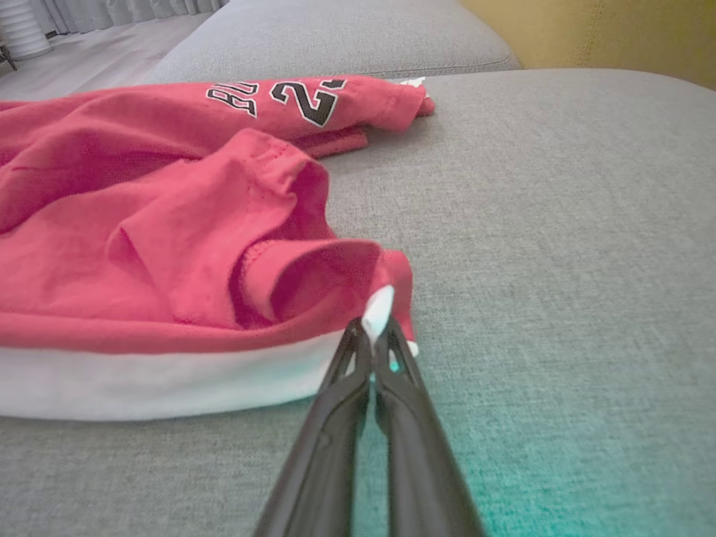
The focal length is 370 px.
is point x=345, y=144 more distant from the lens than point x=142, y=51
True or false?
False
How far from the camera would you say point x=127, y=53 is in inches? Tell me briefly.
Approximately 86.7in.
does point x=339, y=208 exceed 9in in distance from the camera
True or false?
False
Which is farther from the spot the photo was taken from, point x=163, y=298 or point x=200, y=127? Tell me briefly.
Point x=200, y=127 is the more distant one.
